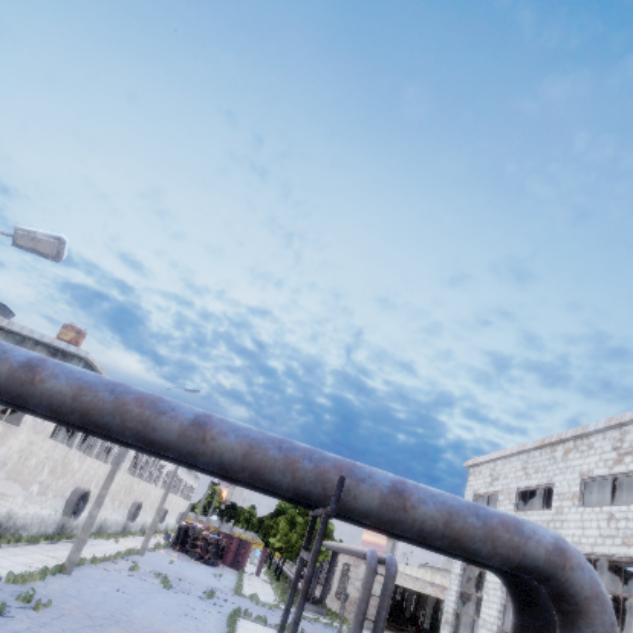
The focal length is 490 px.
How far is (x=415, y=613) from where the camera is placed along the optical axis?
182 ft

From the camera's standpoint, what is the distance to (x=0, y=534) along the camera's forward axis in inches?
947

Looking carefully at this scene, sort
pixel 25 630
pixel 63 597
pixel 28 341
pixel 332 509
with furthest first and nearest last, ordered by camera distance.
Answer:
pixel 28 341 → pixel 63 597 → pixel 25 630 → pixel 332 509

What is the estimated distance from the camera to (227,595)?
31923 millimetres

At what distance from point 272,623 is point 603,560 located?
19306 millimetres

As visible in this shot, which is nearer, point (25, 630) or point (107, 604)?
point (25, 630)

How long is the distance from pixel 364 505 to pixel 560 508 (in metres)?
16.2

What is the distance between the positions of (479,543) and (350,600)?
135 ft

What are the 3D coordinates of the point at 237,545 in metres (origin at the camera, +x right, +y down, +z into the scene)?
(-8.69, 25.49, 52.81)

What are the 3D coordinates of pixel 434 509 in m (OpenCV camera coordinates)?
(1.24, 2.05, 5.03)

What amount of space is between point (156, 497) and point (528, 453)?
49673mm

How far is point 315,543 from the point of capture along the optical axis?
4.96m

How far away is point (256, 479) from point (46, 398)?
7.63 ft

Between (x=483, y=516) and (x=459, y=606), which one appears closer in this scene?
(x=483, y=516)

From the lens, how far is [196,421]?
16.8 ft

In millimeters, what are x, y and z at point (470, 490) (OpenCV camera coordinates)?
(8295, 9500, 25970)

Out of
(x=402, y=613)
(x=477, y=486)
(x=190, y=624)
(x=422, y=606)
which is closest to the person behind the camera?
(x=190, y=624)

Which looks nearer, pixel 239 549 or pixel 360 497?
pixel 360 497

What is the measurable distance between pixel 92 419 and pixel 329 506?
8.57 feet

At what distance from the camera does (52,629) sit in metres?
14.2

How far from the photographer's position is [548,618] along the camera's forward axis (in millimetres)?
5622

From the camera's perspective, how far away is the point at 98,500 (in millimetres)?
23425

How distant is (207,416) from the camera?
5.19 metres
